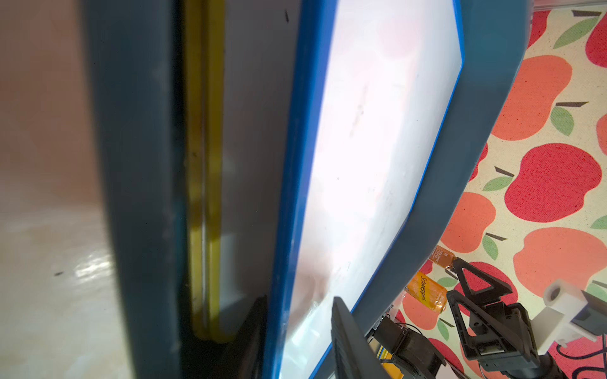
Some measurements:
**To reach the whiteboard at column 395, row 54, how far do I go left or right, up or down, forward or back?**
3.4 cm right, 9.3 cm up and 2.7 cm forward

